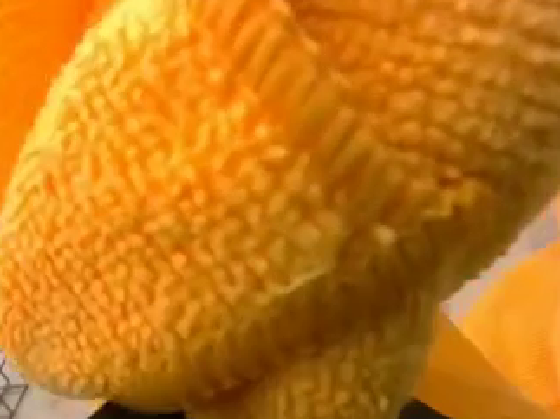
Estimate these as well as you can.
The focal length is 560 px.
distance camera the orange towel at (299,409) That's 5.9 centimetres.
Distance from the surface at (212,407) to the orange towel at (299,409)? 1.0 centimetres
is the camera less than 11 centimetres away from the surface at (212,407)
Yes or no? Yes.
